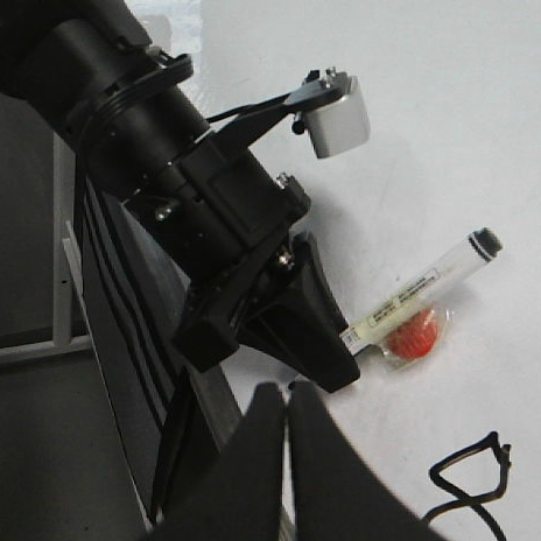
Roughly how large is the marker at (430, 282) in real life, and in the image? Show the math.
Actual span ≈ 9.2 cm
Opposite edges: (346, 344), (495, 236)
Apparent span = √((495 - 346)² + (344 - 236)²) = 184 px
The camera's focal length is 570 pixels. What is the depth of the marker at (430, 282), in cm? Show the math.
Depth = focal length · actual span / apparent span = 570 · 9.2 / 184 = 28.5 cm
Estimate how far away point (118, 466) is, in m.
1.132
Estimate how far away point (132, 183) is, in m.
0.256
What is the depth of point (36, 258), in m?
1.042
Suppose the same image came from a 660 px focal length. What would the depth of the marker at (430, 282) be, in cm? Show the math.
Depth = focal length · actual span / apparent span = 660 · 9.2 / 184 = 33.0 cm
